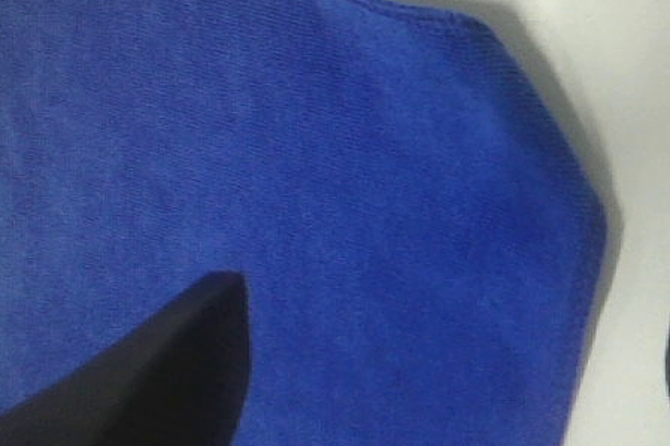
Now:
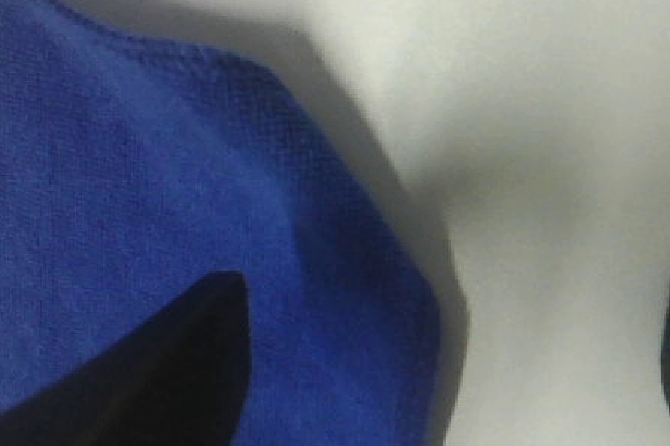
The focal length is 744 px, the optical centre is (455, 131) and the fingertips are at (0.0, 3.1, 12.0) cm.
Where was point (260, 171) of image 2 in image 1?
[479, 105]
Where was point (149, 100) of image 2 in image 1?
[396, 54]
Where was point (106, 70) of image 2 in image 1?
[361, 35]
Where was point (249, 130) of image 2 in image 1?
[478, 72]
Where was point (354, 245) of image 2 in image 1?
[547, 159]
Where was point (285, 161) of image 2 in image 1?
[502, 96]
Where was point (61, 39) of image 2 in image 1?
[328, 12]
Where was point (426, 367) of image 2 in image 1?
[594, 253]
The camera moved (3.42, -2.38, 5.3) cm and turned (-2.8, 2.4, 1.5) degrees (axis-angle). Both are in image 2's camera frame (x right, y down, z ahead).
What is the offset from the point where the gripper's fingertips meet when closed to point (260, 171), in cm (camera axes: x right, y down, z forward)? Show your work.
In image 1: (479, 105)
Lens distortion: small
Without the rotation = (479, 105) rotated by (2.8, -2.4, -1.5) degrees = (447, 68)
Shift in x = 447 − 260 = 187 px
Pixels from centre = 447 − 455 = -8 px
Depth = (focal length × move right − pixels from centre × move ahead) ÷ shift = (744 × 3.42 − (-8) × 5.3) ÷ 187 = (2544.48 − (-42.4)) ÷ 187 = 2586.88 ÷ 187 = 13.8 cm
Right of the camera = (x − centre x) × depth ÷ focal length = (260 − 455) × 13.8 ÷ 744 = -3.6 cm
Down from the camera = (y − centre y) × depth ÷ focal length = (171 − 131) × 13.8 ÷ 744 = 0.7 cm
Offset = (right, down, depth) − fingertips = (-3.6, 0.7, 13.8) − (0.0, 3.1, 12.0) = (-3.6, -2.4, 1.8) cm
Between the fingers? no
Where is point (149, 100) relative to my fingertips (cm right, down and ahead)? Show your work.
In image 1: (396, 54)
Lens distortion: small
Without the rotation = (396, 54) rotated by (2.8, -2.4, -1.5) degrees = (362, 19)
Shift in x = 362 − 149 = 213 px
Pixels from centre = 362 − 455 = -93 px
Depth = (focal length × move right − pixels from centre × move ahead) ÷ shift = (744 × 3.42 − (-93) × 5.3) ÷ 213 = (2544.48 − (-492.9)) ÷ 213 = 3037.38 ÷ 213 = 14.3 cm
Right of the camera = (x − centre x) × depth ÷ focal length = (149 − 455) × 14.3 ÷ 744 = -5.9 cm
Down from the camera = (y − centre y) × depth ÷ focal length = (100 − 131) × 14.3 ÷ 744 = -0.6 cm
Offset = (right, down, depth) − fingertips = (-5.9, -0.6, 14.3) − (0.0, 3.1, 12.0) = (-5.9, -3.7, 2.3) cm
Between the fingers? no
